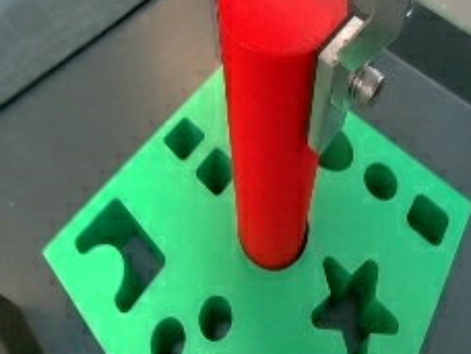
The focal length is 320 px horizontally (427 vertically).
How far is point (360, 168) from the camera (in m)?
0.26
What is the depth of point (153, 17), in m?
0.42
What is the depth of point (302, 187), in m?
0.16
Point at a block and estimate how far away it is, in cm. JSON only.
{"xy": [356, 295], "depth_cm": 25.9}
